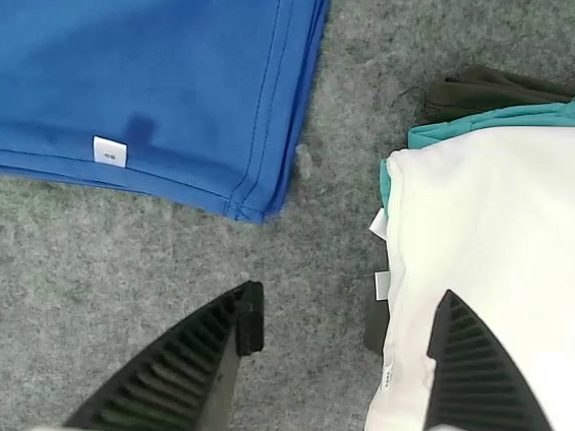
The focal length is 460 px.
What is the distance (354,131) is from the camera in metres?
0.235

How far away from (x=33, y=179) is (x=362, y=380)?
21.2 centimetres

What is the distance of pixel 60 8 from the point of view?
0.218 m

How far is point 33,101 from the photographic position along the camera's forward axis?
0.225 meters

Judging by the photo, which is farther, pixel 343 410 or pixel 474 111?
pixel 343 410

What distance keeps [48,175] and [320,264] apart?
14.5 centimetres

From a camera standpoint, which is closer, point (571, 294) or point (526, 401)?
point (526, 401)

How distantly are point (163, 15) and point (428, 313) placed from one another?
184mm

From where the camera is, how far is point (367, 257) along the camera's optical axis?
252 mm

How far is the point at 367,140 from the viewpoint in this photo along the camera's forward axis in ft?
0.777

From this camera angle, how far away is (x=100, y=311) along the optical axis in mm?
254

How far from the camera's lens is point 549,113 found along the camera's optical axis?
0.201 m

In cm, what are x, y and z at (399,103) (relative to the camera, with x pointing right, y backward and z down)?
(5.7, -23.3, -5.7)

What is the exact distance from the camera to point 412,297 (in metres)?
0.204

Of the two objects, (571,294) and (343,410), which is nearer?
(571,294)

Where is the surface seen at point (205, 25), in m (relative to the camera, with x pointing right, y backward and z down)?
(-0.039, -0.222, -0.090)

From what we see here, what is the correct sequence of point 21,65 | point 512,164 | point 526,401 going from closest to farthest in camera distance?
point 526,401
point 512,164
point 21,65

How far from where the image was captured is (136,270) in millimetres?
249

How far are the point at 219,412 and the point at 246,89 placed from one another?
166mm

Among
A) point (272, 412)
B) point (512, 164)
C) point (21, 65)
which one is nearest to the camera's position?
point (512, 164)

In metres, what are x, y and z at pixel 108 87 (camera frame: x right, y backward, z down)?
(-0.087, -0.226, -0.062)

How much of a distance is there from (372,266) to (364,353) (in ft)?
0.177

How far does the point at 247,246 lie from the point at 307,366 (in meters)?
0.081
